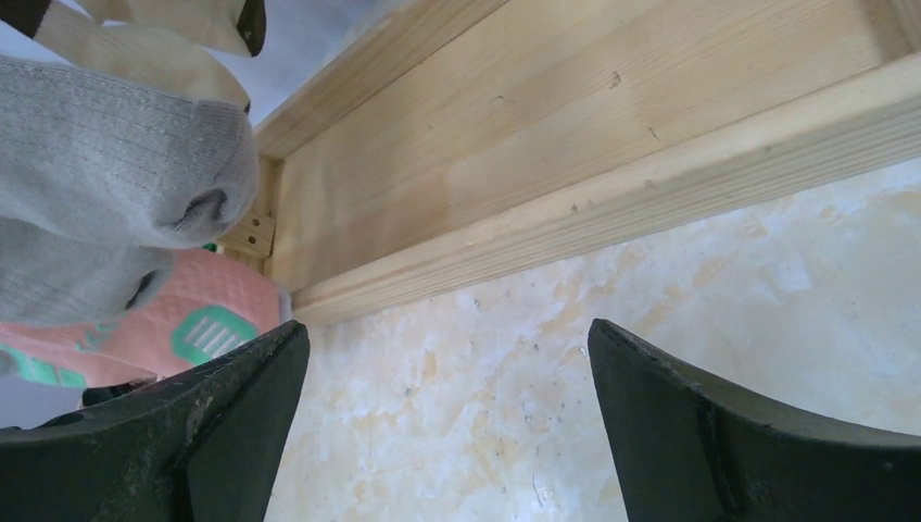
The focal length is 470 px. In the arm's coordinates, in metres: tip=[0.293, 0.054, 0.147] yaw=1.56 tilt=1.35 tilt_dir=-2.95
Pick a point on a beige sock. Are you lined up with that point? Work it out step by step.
Beige sock: at (142, 53)
Spot straight below the gripper: (624, 380)
Gap right in the image ≈ -0.289 m
Gap up in the image ≈ 0.272 m
Image right, in the arm's axes = (cos(yaw), sin(yaw)) = (cos(1.56), sin(1.56)) = (0.011, 1.000)
Image up, in the arm's axes = (-sin(yaw), cos(yaw)) = (-1.000, 0.011)
Move = gap right · image right + gap up · image up = -0.289 · (0.011, 1.000) + 0.272 · (-1.000, 0.011) = (-0.275, -0.286) m
New position = tip + move = (0.293, 0.054) + (-0.275, -0.286) = (0.018, -0.232) m
Distance to move = √((-0.275)² + (-0.286)²) = 0.397 m
Lined up (within 0.02 m)? 0.397 ≥ 0.02, so no
